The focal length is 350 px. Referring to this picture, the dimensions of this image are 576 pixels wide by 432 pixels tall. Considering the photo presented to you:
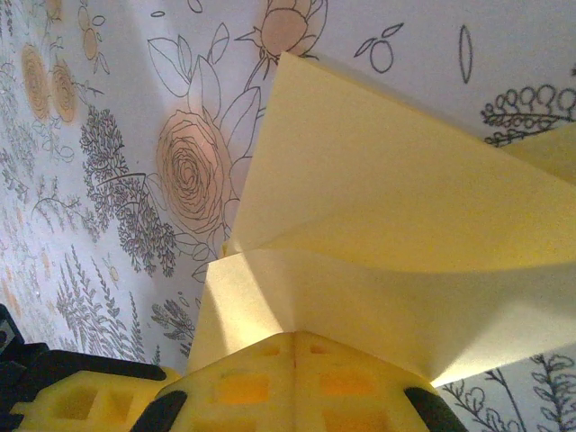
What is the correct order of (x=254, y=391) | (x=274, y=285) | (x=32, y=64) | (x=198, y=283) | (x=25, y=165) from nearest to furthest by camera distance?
(x=254, y=391) < (x=274, y=285) < (x=198, y=283) < (x=32, y=64) < (x=25, y=165)

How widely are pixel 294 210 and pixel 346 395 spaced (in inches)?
1.58

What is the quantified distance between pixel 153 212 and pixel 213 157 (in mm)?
46

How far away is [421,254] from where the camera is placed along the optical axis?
64 mm

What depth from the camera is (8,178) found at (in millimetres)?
283

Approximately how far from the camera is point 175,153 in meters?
0.115

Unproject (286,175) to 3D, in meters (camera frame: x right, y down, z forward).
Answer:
(-0.001, -0.009, 0.082)

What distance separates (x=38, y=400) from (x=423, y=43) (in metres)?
0.129

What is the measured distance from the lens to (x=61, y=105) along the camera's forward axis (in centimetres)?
17.3

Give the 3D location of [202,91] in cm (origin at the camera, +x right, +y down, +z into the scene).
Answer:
(-2.5, -3.5, 9.9)

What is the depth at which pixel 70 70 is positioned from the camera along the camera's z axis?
6.20 inches

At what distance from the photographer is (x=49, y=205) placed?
8.75 inches

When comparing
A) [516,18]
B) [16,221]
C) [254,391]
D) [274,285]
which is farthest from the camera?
[16,221]

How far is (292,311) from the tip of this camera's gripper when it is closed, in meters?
0.011

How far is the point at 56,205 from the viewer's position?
0.696ft

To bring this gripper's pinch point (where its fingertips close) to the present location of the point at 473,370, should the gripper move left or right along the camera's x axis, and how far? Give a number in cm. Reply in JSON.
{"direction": "right", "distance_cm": 3.3}

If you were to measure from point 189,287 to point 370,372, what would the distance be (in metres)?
0.078

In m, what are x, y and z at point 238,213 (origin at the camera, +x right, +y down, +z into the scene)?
(-0.014, -0.001, 0.096)

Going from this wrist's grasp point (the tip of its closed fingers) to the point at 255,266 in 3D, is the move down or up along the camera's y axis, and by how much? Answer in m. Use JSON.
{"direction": "up", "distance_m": 0.022}

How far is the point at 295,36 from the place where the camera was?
0.075 metres

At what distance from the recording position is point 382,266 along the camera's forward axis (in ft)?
0.229

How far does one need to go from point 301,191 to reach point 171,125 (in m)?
0.058

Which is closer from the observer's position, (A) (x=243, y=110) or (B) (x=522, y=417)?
(B) (x=522, y=417)

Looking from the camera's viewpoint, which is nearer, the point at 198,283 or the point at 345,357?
the point at 345,357

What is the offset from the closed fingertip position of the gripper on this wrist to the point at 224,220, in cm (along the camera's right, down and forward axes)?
(-2.1, -3.4, 1.2)

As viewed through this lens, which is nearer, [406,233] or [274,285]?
[406,233]
